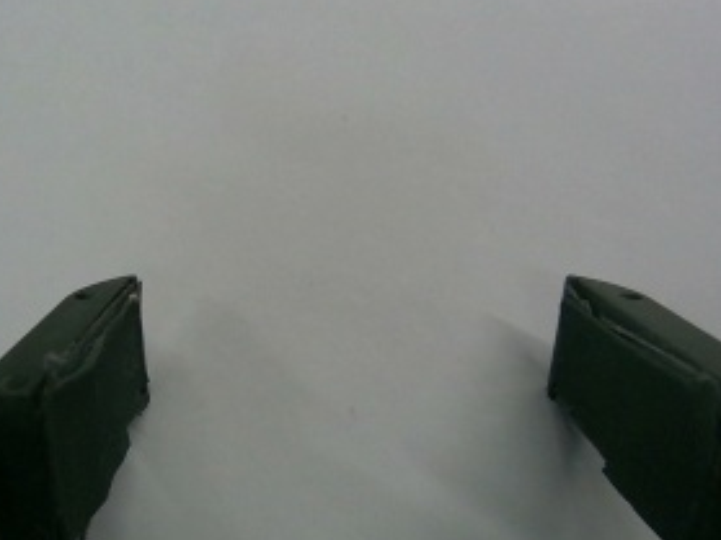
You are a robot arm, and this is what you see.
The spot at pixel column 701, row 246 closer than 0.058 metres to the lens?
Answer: No.
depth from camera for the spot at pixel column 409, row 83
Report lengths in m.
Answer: 0.150
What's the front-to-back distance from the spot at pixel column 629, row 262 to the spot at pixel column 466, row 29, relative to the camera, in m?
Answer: 0.034
